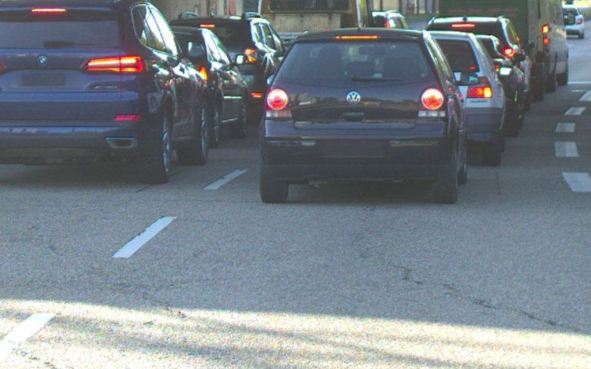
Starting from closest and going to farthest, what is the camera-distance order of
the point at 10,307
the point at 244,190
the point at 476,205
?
the point at 10,307
the point at 476,205
the point at 244,190

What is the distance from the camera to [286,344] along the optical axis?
1098 centimetres

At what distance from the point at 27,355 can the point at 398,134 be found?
8692 millimetres

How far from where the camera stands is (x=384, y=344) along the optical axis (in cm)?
1097

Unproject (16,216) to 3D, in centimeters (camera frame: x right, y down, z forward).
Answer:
(-211, 24, 1783)

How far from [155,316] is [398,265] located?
2767mm

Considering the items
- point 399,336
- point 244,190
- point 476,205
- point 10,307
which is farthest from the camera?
point 244,190

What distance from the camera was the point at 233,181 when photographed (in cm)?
2151

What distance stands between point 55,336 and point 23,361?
32.4 inches

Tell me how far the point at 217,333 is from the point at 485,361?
149 centimetres

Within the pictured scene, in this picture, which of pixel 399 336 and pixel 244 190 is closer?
pixel 399 336

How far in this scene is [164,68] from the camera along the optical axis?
21.3 meters

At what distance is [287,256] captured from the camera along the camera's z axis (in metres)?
15.1

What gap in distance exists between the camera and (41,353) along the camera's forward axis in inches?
417

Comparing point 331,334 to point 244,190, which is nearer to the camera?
point 331,334

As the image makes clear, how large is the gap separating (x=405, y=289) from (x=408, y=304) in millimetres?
693

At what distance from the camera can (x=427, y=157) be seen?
19.0 meters

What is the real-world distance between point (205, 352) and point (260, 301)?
1.94 m

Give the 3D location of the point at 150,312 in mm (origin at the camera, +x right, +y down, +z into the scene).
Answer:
(-742, 655, 12148)

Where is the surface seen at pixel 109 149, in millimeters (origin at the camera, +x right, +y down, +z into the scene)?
(-1671, -311, 21246)

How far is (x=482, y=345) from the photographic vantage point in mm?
11149

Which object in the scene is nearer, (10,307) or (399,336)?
(399,336)

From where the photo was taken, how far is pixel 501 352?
426 inches
